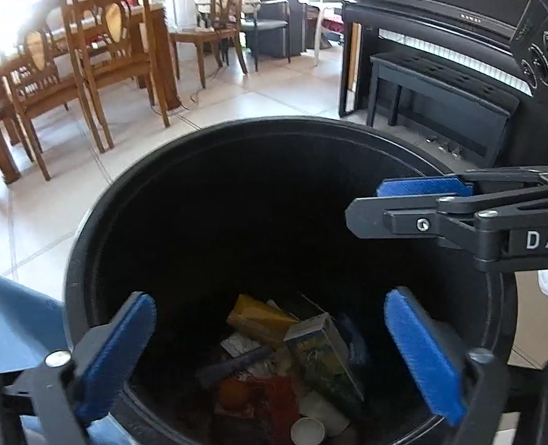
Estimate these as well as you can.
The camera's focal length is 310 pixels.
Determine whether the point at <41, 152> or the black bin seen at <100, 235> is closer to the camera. the black bin seen at <100, 235>
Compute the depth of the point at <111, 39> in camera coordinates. 1.40 m
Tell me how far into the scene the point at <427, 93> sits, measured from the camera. 1.35 m
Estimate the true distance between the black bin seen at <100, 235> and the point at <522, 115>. 1.73 m
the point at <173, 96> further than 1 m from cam yes
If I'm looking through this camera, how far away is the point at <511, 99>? 1.09 m
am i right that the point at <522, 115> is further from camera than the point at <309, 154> yes
